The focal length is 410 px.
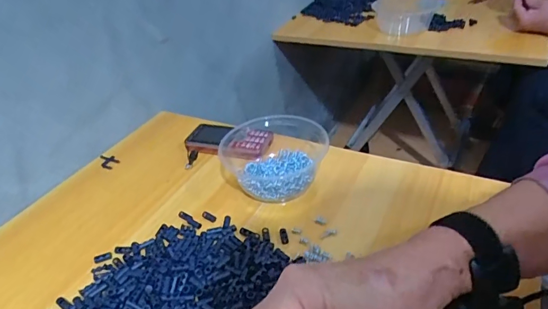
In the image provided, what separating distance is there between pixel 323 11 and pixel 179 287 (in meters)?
1.028

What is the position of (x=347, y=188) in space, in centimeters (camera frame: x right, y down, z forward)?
(9.2, 4.3, 50.7)

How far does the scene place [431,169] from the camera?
527 mm

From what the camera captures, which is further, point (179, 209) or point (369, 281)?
point (179, 209)

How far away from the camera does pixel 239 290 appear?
39.0 centimetres

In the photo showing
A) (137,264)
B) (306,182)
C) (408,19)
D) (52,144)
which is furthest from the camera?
(408,19)

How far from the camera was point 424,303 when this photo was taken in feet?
0.794

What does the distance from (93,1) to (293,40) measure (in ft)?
1.726

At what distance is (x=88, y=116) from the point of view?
0.614m

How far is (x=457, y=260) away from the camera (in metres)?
0.253

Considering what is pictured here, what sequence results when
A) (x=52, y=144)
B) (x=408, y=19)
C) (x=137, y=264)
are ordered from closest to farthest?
(x=137, y=264) → (x=52, y=144) → (x=408, y=19)

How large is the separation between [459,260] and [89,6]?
1.874ft

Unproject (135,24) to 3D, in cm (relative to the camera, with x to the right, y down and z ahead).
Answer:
(-22.0, -20.7, 64.6)

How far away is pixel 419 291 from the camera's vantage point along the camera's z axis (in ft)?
0.792

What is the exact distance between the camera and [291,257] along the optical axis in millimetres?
432

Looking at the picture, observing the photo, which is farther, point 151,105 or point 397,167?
point 151,105

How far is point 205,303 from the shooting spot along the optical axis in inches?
14.99

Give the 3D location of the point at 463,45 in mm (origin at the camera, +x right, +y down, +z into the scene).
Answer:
(438, -250, 933)

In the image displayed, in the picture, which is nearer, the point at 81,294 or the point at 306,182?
the point at 81,294

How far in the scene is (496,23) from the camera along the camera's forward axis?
3.160 feet

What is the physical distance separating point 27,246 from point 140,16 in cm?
37.8

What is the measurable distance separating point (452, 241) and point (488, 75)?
1.328m

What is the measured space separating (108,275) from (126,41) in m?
0.378
